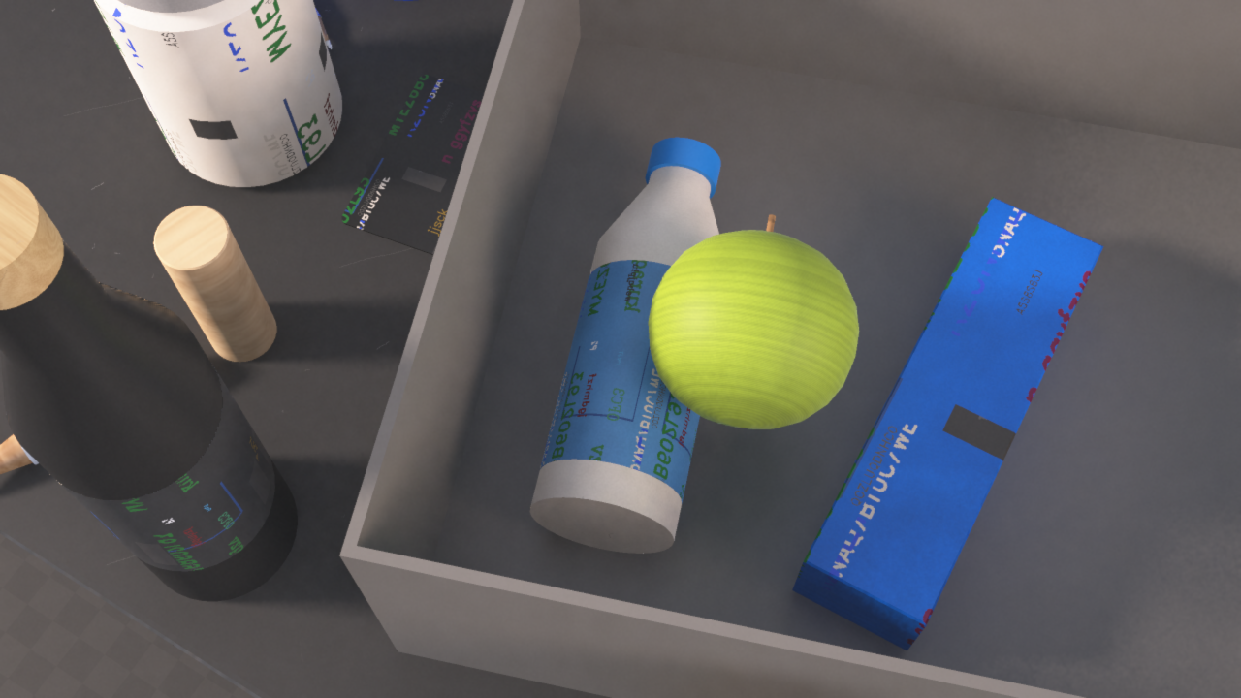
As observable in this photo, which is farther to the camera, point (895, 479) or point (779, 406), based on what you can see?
point (895, 479)

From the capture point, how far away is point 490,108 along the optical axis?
1.612 feet

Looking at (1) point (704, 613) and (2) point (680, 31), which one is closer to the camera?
(1) point (704, 613)

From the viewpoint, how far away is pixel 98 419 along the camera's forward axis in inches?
15.66

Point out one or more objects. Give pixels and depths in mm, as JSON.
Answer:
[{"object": "bottle", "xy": [134, 417], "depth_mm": 404}, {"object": "card", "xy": [417, 166], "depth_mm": 622}]

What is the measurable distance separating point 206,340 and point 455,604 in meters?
0.206

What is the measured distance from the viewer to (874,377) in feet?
1.883

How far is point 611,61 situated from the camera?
64.5 cm

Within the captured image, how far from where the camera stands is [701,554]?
0.541 m

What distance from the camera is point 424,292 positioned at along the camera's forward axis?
1.506ft

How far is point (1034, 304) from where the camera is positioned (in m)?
0.545

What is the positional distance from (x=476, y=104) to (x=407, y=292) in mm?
100

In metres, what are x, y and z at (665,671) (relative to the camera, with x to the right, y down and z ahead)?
(0.015, 0.108, 0.464)

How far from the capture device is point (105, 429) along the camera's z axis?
1.316ft

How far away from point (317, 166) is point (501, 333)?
0.397 feet

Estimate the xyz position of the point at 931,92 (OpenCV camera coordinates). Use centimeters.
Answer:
(14.1, -11.7, 63.3)

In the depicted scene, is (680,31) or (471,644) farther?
(680,31)

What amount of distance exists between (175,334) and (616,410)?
161 millimetres
